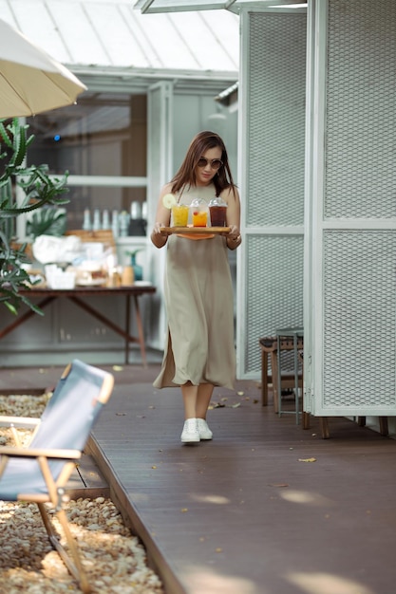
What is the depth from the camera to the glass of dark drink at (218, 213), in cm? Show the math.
Opposite edges: (218, 196), (218, 227)
Physical size across the line of sight ≈ 18.2 cm
Apparent size = 227 - 196 = 31 px
Focal length ≈ 980 px
Depth = focal length * physical size / apparent size = 980 * 18.2 / 31 = 575.4 cm
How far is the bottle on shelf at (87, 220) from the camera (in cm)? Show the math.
Opposite edges: (87, 208), (86, 230)
Physical size across the line of sight ≈ 23.1 cm
Apparent size = sqrt((87 - 86)^2 + (230 - 208)^2) = 22 px
Depth = focal length * physical size / apparent size = 980 * 23.1 / 22 = 1029.0 cm
